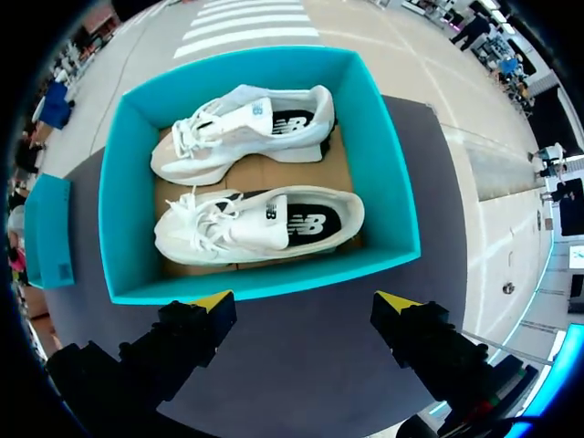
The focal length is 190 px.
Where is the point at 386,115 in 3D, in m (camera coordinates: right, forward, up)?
(0.097, 0.187, 0.129)

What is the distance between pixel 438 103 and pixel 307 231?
2.197 meters

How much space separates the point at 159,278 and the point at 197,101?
305 millimetres

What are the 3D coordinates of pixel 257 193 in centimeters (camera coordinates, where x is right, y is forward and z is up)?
(-5.6, 22.4, 3.7)

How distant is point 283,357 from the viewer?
28.6 centimetres

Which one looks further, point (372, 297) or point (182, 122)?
point (372, 297)

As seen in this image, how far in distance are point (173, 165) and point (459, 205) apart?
0.590 m

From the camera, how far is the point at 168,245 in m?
0.210

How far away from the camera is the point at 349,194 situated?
0.204 meters

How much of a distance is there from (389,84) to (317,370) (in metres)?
1.940

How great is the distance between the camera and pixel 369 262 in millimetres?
191

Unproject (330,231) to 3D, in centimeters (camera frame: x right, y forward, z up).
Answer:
(3.5, 25.8, -0.9)

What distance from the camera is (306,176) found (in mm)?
307

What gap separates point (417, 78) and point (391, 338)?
2355mm

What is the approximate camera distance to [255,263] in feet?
0.947

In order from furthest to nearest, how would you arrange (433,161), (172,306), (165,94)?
(433,161), (165,94), (172,306)

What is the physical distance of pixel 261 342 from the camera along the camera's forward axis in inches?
11.16

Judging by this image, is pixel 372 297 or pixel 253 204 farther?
pixel 372 297

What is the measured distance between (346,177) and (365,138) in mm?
85

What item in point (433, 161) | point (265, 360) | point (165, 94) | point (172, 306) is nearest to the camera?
point (172, 306)

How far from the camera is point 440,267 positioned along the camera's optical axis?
34.3cm

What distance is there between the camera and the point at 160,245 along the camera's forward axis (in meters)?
0.211

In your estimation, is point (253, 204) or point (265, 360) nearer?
point (253, 204)
